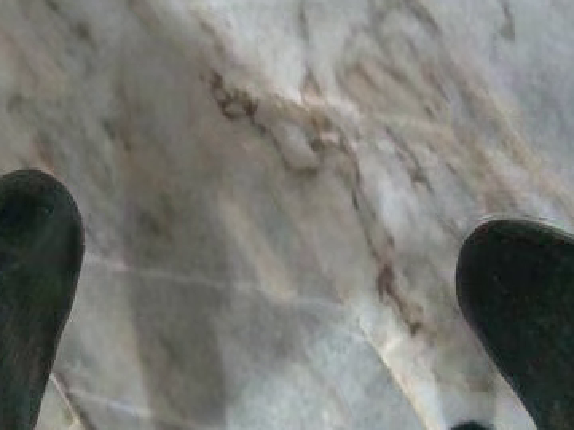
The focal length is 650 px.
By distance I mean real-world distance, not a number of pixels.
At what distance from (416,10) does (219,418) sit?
0.552 meters

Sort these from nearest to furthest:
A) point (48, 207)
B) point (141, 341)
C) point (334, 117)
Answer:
point (48, 207) < point (141, 341) < point (334, 117)

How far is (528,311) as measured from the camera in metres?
0.089

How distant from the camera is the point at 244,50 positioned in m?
0.775

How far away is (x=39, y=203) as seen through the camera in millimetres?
90

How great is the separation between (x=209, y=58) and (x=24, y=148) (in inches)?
9.37

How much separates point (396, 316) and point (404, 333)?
0.068ft

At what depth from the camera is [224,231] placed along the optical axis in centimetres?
71.8

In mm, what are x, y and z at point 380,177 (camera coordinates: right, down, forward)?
(108, -43, 773)

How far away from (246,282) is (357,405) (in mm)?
176

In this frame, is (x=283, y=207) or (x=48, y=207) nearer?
(x=48, y=207)

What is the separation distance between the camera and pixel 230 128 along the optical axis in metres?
0.749

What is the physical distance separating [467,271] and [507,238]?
0.037 feet

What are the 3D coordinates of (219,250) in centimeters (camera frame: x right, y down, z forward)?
(-7.5, 4.0, 71.2)

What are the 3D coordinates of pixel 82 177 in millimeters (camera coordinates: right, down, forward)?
(-226, -40, 700)

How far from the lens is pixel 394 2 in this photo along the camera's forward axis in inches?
32.74

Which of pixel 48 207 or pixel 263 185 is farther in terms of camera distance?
pixel 263 185

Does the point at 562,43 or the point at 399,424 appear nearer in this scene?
the point at 399,424

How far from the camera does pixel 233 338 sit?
0.694 metres

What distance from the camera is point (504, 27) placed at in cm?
85.7

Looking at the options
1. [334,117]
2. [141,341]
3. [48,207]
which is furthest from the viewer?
[334,117]

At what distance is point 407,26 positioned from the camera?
828 mm

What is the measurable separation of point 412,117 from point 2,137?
47.9cm
